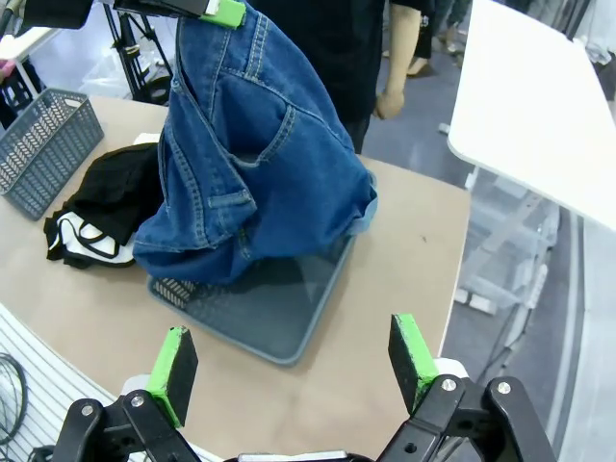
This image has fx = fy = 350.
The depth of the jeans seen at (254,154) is 34 centimetres.
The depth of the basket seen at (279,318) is 53 centimetres.
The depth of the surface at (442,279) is 56 centimetres.
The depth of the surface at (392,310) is 54 centimetres.
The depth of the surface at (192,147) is 32 centimetres.
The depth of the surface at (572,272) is 149 centimetres.
